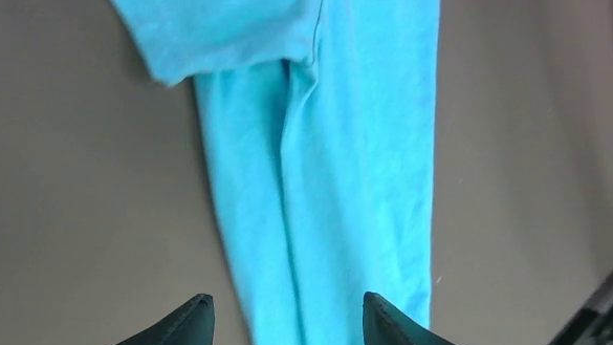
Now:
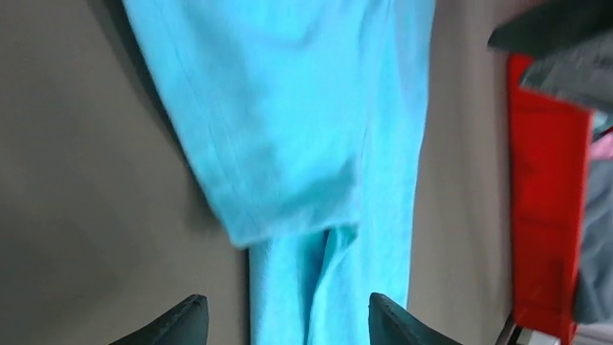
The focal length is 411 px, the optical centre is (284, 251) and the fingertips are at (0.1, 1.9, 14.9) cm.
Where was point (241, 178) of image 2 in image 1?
[167, 18]
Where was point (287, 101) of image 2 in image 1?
out of view
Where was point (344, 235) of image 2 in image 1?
[300, 81]
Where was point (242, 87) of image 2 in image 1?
out of view
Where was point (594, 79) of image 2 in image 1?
out of view
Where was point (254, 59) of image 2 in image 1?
out of view
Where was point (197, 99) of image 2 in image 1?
out of view
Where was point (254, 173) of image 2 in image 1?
[180, 12]
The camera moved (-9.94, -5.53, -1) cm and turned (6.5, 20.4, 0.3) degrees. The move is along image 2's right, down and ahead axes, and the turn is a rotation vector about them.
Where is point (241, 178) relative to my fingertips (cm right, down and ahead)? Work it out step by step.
Same point in image 1: (167, 18)
Lens distortion: small
Corrected for the turn = (167, 18) rotated by (-6.5, -20.4, -0.3) degrees = (-5, 42)
Disparity in x = -5 - 241 = -246 px
Pixels from centre = -5 - 284 = -289 px
Depth = (focal length * move right - pixels from centre * move ahead) / disparity = (411 * (-9.94) - (-289) * (-1)) / (-246) = (-4085.34 - 289) / (-246) = -4374.34 / (-246) = 17.8 cm
Right of the camera = (x - centre x) * depth / focal length = (241 - 284) * 17.8 / 411 = -1.9 cm
Down from the camera = (y - centre y) * depth / focal length = (178 - 251) * 17.8 / 411 = -3.2 cm
Offset = (right, down, depth) - fingertips = (-1.9, -3.2, 17.8) - (0.1, 1.9, 14.9) = (-2.0, -5.1, 2.9) cm
Would closing now pinch that exact spot? no
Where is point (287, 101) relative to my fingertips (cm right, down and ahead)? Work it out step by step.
Same point in image 1: out of view, so can't triangulate
Estimated depth ≈ 18.2 cm
Right of the camera = (x - centre x) * depth / focal length = (287 - 284) * 18.2 / 411 = 0.1 cm
Down from the camera = (y - centre y) * depth / focal length = (101 - 251) * 18.2 / 411 = -6.6 cm
Offset = (right, down, depth) - fingertips = (0.1, -6.6, 18.2) - (0.1, 1.9, 14.9) = (0.0, -8.5, 3.3) cm
Would closing now pinch that exact spot? no
